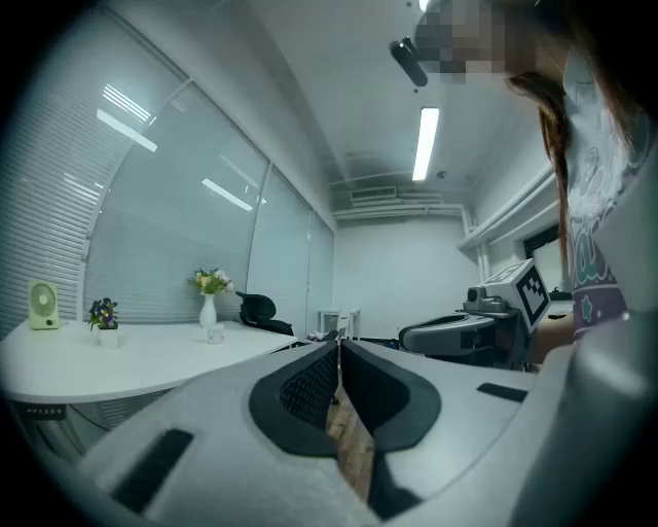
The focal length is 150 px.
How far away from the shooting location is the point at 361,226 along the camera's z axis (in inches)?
133.58

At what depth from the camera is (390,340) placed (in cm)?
268.9

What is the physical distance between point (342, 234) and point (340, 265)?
2.368 feet

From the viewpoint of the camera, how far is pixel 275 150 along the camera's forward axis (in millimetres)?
1433

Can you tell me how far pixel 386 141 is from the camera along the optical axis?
2008mm

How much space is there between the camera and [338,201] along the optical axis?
328.5 centimetres

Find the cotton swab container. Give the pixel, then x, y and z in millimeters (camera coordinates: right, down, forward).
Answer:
[214, 334], at (-514, 292, 536)

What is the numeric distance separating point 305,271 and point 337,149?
6.876 ft

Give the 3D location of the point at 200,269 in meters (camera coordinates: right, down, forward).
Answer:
(-0.856, 0.021, 0.816)

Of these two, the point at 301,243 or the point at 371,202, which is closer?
the point at 301,243

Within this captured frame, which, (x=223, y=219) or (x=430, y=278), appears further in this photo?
(x=430, y=278)

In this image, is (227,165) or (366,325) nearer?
(227,165)

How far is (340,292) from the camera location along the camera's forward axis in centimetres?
319.0

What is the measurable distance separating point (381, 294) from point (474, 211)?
253.6cm

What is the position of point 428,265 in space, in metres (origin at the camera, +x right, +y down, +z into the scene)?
(1.870, -0.018, 2.829)

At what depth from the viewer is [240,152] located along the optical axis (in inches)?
40.78

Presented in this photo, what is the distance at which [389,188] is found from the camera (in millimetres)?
2613

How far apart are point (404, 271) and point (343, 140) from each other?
2598 mm
